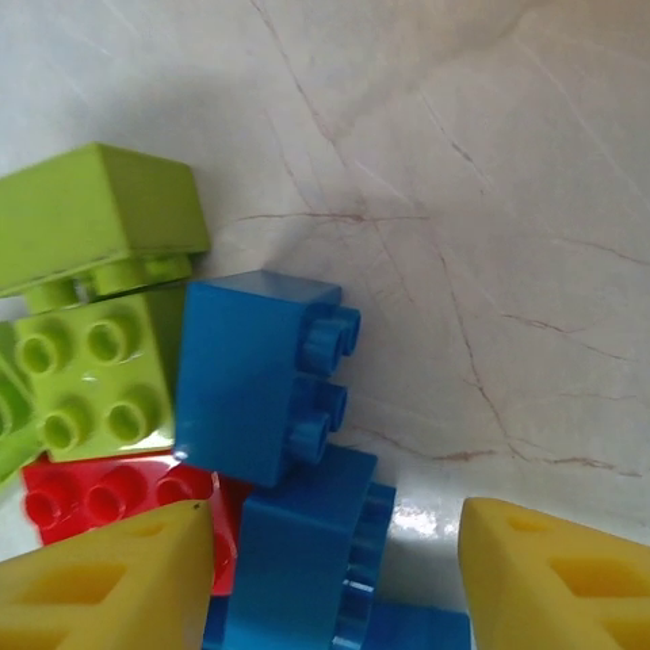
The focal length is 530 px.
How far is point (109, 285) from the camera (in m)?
0.093
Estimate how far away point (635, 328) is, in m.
0.099
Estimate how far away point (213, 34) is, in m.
0.108
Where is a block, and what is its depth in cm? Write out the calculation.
Position in the image: (83, 217)
Endpoints: (64, 154), (102, 294)
Size in pixels = √((102 − 64)² + (294 − 154)²) = 145 px
Actual size ≈ 2.4 cm
Distance from the camera = focal length × actual size / size in pixels = 530 × 2.4 / 145 = 8.8 cm
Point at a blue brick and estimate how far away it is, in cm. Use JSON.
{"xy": [306, 549], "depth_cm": 8.8}
